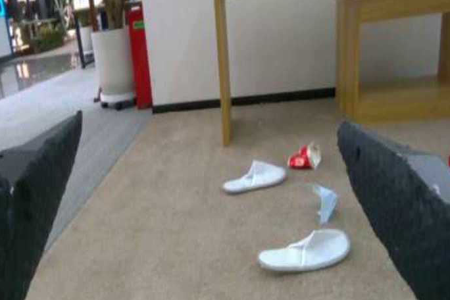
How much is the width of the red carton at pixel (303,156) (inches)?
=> 4.5
